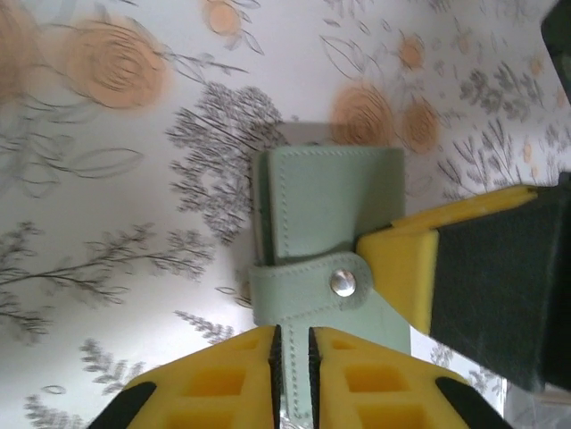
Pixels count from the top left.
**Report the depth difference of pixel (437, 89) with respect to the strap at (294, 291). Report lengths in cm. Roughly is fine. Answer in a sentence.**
The depth of pixel (437, 89) exceeds that of the strap at (294, 291) by 7 cm.

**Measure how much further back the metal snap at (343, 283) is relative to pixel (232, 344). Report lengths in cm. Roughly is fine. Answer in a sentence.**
The metal snap at (343, 283) is farther from the camera than pixel (232, 344) by 5 cm.

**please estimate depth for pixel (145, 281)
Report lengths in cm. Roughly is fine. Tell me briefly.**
The z-distance from the camera to pixel (145, 281) is 12 cm.

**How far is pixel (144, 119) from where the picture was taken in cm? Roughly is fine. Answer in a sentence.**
The distance from the camera to pixel (144, 119) comes out to 11 cm.

